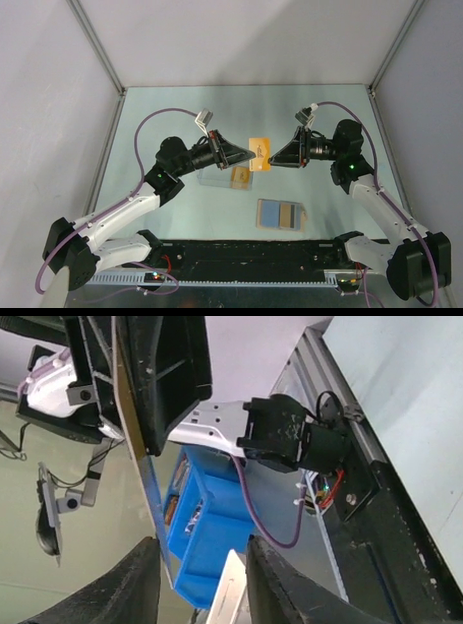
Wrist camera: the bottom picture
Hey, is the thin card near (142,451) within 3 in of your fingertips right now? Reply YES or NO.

YES

